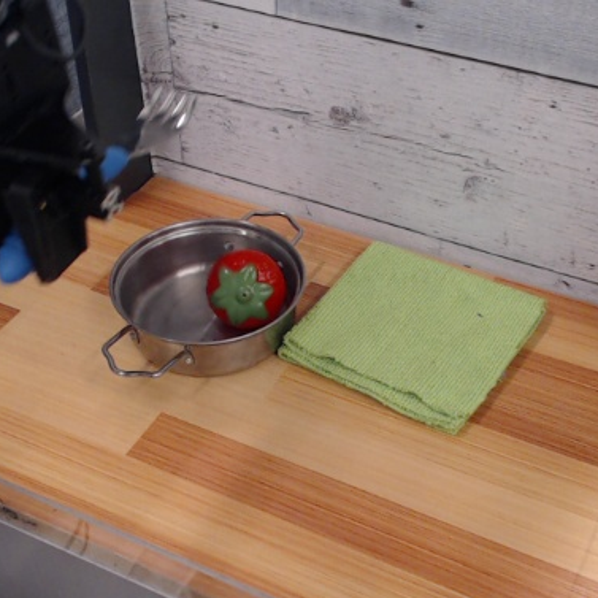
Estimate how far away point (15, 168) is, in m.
0.371
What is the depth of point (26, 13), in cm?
34.2
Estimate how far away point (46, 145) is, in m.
0.349
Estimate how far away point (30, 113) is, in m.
0.360
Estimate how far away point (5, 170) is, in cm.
37.1
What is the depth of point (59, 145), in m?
0.348
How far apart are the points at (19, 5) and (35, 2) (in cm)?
0.8
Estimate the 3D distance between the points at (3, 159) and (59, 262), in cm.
4.4
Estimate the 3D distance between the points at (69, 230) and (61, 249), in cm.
0.8
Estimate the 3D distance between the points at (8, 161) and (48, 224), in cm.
3.2
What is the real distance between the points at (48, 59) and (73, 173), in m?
0.042
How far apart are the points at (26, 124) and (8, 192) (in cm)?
2.6
